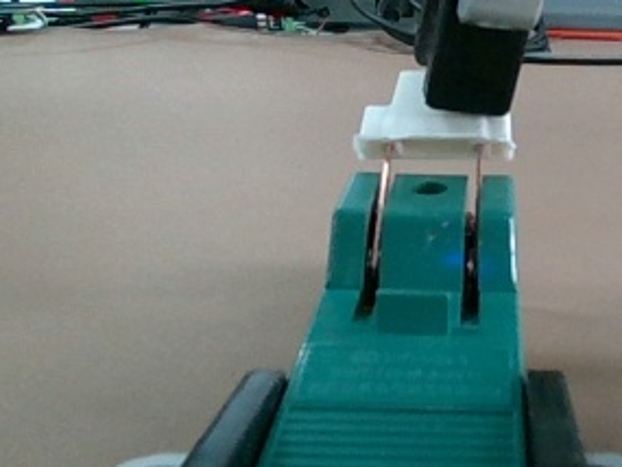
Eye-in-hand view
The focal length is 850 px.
From where the camera sits, does point column 404, row 459 lie nearer than point column 413, row 247?
Answer:
Yes
From where the camera sits, does point column 354, row 184 lie nearer than point column 568, row 9?
Answer:
Yes
From where the camera sits, does point column 230, row 446 lie nearer than point column 118, row 145?
Answer:
Yes
camera to point column 64, row 158 distance pls
Give it in mm.
Answer:
386 millimeters
Find the real distance, not the image one, between point column 354, row 184 and point column 404, row 459. Give it in mm.
Answer:
82 millimeters
